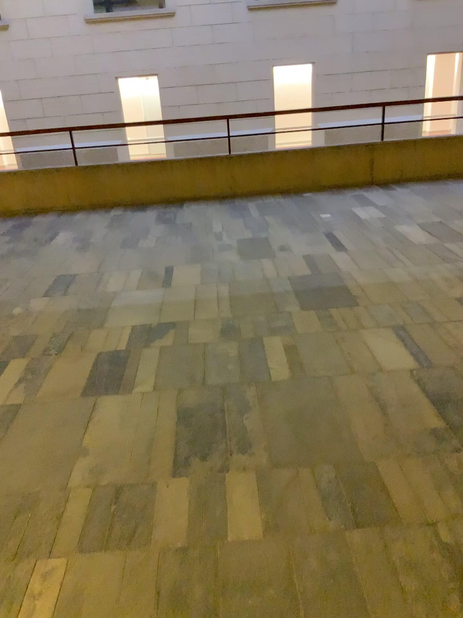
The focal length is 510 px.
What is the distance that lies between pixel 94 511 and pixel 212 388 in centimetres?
83

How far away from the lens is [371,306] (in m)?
3.14

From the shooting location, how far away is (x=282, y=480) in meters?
1.85

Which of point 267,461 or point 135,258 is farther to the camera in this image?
point 135,258

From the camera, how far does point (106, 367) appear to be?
270 centimetres

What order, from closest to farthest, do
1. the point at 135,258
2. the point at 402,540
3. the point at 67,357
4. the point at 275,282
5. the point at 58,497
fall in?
the point at 402,540 < the point at 58,497 < the point at 67,357 < the point at 275,282 < the point at 135,258

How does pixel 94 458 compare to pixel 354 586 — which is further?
pixel 94 458

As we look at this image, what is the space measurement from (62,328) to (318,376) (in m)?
1.64

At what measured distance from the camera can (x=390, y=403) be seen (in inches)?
87.8

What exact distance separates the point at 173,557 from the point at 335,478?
629mm

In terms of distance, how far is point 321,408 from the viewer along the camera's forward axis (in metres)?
2.24

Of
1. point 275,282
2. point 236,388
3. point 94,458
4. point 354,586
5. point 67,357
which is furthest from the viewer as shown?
point 275,282

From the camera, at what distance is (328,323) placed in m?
2.98

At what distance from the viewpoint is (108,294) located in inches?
144

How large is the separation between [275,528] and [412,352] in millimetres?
1310

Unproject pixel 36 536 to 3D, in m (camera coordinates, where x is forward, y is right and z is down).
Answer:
(1.69, -0.64, 0.77)

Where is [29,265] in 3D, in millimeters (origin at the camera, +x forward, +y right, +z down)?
(4355, -1716, -312)

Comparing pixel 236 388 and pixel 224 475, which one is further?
pixel 236 388

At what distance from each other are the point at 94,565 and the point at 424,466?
1180mm

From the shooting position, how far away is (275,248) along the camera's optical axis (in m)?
4.32

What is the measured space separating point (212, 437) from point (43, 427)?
0.76 m

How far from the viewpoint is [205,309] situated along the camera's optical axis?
10.8ft

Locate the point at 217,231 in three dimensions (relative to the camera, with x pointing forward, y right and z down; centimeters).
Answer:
(494, -13, -68)
